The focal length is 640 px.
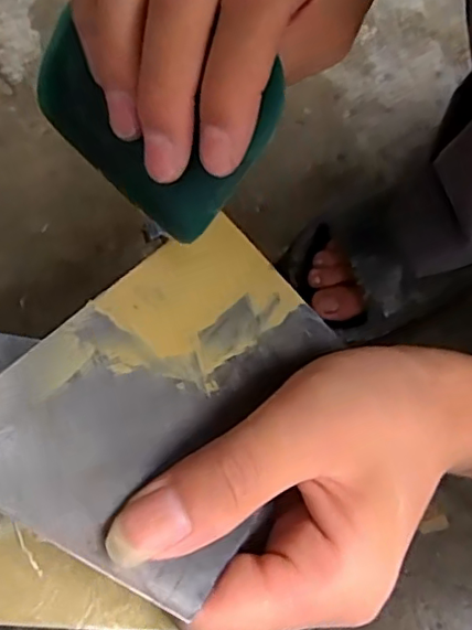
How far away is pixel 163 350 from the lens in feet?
0.60

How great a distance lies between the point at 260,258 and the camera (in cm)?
22.7

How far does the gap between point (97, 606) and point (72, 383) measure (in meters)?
0.06

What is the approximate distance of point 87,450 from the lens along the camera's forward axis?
0.515ft

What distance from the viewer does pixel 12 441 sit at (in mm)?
147

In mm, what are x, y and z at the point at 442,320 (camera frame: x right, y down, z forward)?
(171, 5, 540)

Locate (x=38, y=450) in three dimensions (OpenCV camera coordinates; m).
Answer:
(-0.047, 0.032, 0.149)

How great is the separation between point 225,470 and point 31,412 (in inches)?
1.95

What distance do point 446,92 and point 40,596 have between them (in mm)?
589

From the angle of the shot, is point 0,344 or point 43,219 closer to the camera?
point 0,344

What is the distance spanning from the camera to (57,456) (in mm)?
152

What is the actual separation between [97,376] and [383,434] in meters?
0.08

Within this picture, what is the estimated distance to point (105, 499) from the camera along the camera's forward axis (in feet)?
0.50

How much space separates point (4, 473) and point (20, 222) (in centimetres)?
46.1

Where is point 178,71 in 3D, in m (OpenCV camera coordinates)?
(-0.016, -0.065, 0.171)

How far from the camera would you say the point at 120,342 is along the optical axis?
0.579 ft

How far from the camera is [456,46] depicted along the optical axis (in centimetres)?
63.1

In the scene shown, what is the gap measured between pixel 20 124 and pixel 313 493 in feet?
1.74

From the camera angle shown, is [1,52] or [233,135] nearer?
[233,135]

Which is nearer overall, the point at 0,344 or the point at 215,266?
the point at 0,344

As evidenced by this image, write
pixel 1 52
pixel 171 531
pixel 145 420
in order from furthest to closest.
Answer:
pixel 1 52, pixel 145 420, pixel 171 531

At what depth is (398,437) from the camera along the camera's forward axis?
7.05 inches

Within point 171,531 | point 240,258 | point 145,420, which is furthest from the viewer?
point 240,258
